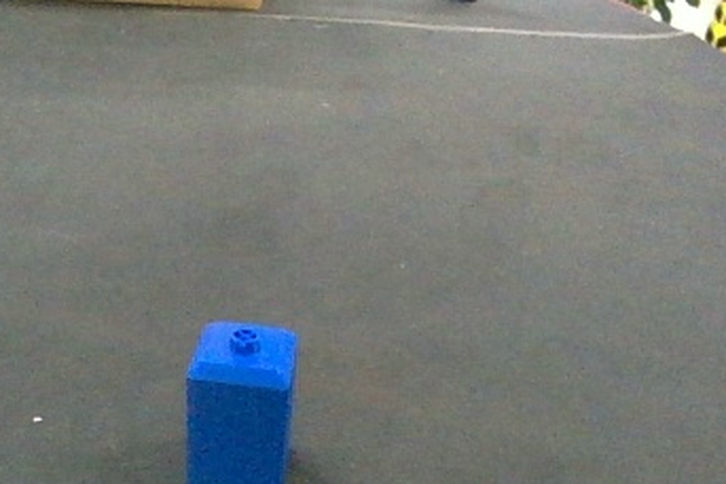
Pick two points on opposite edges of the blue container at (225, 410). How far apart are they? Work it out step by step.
Physical size ≈ 4.6 cm
Endpoints: (186, 407), (290, 416)
Apparent size = sqrt((290 - 186)^2 + (416 - 407)^2) = 104 px
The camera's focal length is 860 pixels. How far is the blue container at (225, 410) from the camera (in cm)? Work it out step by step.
Distance = focal length * physical size / apparent size = 860 * 4.6 / 104 = 38.0 cm
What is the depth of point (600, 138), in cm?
92.6
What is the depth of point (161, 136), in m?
0.859
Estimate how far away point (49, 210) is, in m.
0.692
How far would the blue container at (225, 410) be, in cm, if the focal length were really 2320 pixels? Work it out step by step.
Distance = focal length * physical size / apparent size = 2320 * 4.6 / 104 = 102.6 cm
